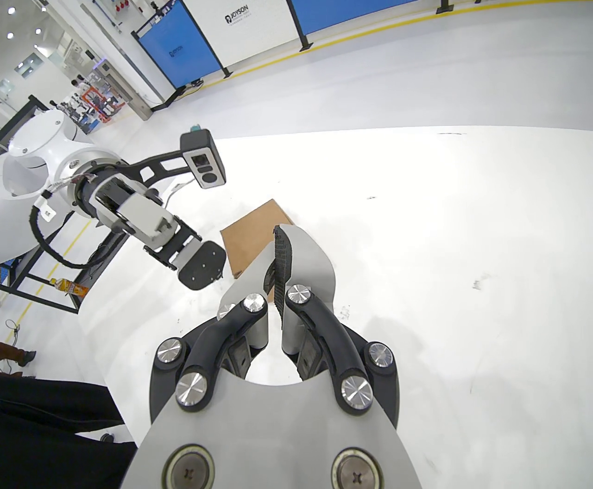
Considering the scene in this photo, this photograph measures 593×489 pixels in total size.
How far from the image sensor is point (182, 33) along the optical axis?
2.99m

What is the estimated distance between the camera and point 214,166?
26.0 centimetres

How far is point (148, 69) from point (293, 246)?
4905 millimetres

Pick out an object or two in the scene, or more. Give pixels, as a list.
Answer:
- carton (251,230)

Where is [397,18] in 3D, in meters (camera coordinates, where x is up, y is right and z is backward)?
(2.145, 1.144, -1.970)

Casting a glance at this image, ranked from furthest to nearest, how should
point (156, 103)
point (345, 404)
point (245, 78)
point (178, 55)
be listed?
point (156, 103) → point (178, 55) → point (245, 78) → point (345, 404)

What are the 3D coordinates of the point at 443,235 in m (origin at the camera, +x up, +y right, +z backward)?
(0.002, 0.183, -0.241)

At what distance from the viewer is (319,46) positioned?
2.43 m

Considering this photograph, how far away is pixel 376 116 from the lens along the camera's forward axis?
1407 millimetres

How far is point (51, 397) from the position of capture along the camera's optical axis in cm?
60.9

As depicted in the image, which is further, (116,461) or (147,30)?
(147,30)

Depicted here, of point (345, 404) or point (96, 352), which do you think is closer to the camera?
point (345, 404)

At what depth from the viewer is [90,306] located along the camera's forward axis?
51.7 cm

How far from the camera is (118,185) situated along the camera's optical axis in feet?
0.60

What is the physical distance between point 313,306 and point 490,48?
2223mm

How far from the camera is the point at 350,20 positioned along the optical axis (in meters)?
2.32

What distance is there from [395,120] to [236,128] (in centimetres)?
154.4

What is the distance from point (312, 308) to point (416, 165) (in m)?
0.31
